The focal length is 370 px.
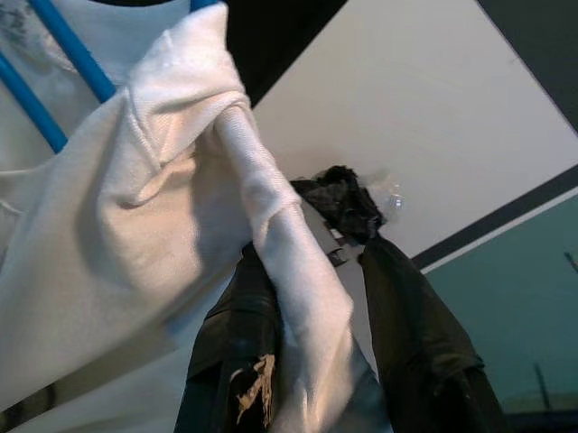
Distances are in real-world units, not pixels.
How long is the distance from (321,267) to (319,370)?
0.064 ft

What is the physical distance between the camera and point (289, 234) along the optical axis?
0.254 feet

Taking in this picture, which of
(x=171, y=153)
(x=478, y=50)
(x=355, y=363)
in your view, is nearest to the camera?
(x=355, y=363)

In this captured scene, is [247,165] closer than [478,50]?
Yes

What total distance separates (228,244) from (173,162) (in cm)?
2.8

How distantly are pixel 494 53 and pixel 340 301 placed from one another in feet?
3.570

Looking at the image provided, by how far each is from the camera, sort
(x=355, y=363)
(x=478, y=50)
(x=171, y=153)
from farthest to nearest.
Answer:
(x=478, y=50) → (x=171, y=153) → (x=355, y=363)

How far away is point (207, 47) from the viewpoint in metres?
0.101

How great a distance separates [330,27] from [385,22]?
0.140m

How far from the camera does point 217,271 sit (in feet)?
0.363

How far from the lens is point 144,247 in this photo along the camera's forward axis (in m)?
0.109

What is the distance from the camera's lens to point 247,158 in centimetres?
8.9

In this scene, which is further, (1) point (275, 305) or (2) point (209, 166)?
(2) point (209, 166)

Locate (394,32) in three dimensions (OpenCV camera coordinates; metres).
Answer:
(0.272, -0.464, 0.942)

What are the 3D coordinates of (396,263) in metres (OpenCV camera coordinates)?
(0.027, 0.013, 0.091)

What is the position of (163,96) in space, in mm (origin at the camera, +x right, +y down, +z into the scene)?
(-31, -28, 90)

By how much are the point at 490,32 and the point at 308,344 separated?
3.597 feet

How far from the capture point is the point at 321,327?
6.7 centimetres

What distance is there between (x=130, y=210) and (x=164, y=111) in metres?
0.029

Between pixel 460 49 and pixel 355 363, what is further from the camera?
pixel 460 49

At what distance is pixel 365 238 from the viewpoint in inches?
42.11

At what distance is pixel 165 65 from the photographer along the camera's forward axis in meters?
0.094

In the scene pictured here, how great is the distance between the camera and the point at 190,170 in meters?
0.108
